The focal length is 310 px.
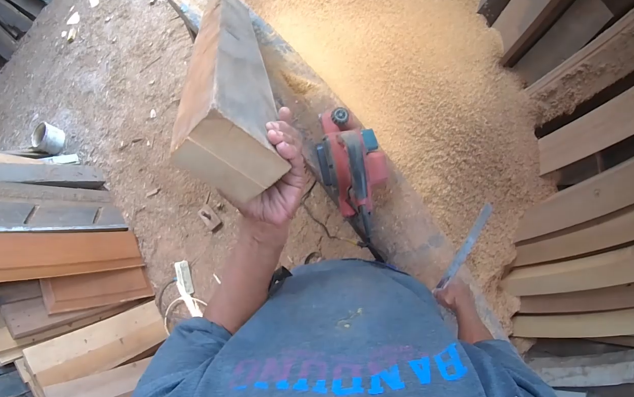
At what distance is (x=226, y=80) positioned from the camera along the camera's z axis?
32.4 centimetres

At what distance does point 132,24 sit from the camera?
164.4 centimetres

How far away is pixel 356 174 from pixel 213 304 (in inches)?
15.44

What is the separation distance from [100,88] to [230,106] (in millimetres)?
1867

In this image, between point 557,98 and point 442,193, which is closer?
point 557,98

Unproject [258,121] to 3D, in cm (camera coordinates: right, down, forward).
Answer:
(-6.3, -8.4, 33.3)

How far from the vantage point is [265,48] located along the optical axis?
0.821 m

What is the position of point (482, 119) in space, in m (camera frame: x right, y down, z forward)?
(0.524, -0.236, 0.858)

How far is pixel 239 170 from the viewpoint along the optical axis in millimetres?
323

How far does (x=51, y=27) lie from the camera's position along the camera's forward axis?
1.656 meters

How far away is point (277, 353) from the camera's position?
0.284 meters

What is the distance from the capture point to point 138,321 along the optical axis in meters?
1.157

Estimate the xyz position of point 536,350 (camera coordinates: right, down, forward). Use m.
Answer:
(1.130, 0.751, 1.149)

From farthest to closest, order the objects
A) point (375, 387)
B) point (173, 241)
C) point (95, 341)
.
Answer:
point (173, 241)
point (95, 341)
point (375, 387)

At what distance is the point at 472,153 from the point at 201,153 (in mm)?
875

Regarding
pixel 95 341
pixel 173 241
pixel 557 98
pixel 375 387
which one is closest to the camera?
pixel 375 387

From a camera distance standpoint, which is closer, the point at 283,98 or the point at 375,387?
the point at 375,387

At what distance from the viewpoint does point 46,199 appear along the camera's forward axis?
3.289ft

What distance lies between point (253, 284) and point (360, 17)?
44.04 inches

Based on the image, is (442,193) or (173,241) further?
(173,241)

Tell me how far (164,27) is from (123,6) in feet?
1.758

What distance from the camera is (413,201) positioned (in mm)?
799

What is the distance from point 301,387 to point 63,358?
3.602ft
